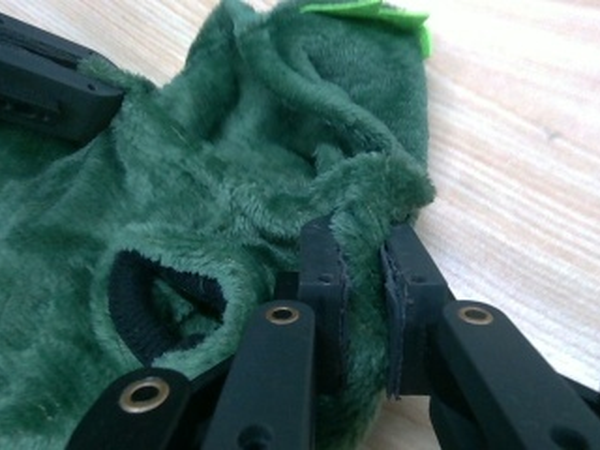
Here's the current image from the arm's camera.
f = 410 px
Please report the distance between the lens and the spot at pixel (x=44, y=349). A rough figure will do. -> Somewhere near 9 cm.
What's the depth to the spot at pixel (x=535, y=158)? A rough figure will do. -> The spot at pixel (x=535, y=158) sits about 12 cm away.
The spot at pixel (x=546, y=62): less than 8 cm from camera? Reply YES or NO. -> NO.
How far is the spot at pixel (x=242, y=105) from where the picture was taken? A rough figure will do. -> Close to 13 cm.
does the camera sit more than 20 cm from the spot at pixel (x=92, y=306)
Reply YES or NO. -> NO.
